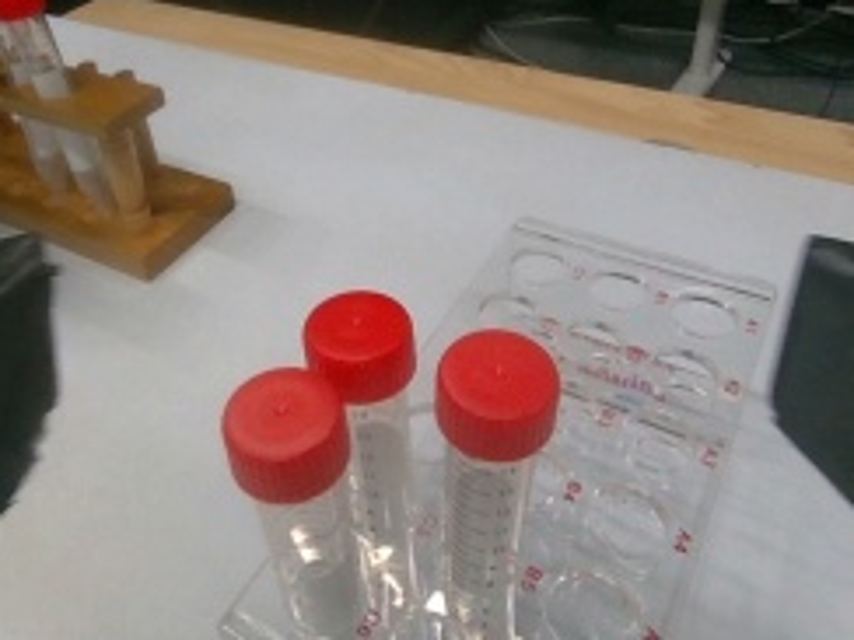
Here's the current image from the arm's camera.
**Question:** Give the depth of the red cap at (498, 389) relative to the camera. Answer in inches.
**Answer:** 5 in

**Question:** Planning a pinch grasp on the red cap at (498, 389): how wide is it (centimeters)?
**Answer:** 2 cm

